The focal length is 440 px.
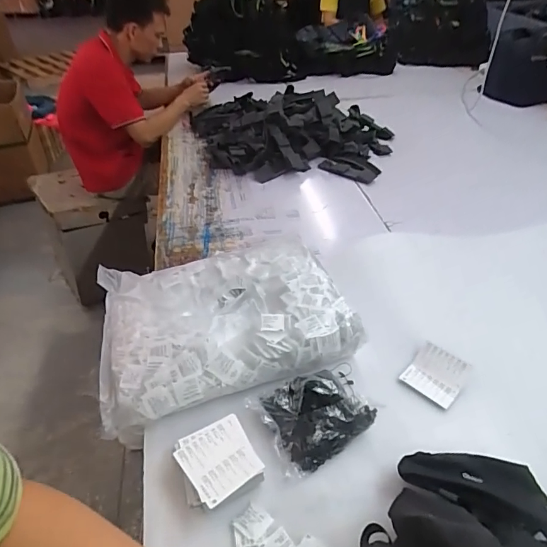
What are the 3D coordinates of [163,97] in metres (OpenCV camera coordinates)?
(-0.468, -0.747, 1.860)

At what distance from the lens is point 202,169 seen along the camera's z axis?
147.1cm

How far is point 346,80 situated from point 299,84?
0.832ft

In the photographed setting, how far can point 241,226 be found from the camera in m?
1.183

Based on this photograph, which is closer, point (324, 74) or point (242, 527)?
point (242, 527)

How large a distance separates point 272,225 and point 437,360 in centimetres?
58.1

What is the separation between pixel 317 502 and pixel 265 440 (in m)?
0.112

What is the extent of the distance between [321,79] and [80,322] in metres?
1.743

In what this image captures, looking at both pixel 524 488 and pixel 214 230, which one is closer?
pixel 524 488

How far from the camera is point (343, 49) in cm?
250.7

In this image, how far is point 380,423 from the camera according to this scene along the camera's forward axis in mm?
684

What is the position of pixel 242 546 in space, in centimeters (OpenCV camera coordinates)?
(-4.0, 35.0, 56.1)

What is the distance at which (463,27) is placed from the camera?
2418 millimetres

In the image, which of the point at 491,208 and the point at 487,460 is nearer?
the point at 487,460

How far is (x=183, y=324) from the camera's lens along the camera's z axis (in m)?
0.749

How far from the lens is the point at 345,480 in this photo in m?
0.634

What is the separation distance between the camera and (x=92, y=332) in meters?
1.944

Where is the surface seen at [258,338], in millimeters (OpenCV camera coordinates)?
(-25, 111, 744)

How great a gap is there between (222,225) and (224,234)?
4.1 centimetres

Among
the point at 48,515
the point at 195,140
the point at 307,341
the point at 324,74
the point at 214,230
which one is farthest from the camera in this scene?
the point at 324,74

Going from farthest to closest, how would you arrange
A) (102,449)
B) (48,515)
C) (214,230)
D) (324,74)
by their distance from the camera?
(324,74)
(102,449)
(214,230)
(48,515)

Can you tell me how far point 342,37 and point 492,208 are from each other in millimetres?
1476

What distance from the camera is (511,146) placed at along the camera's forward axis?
171.4 centimetres
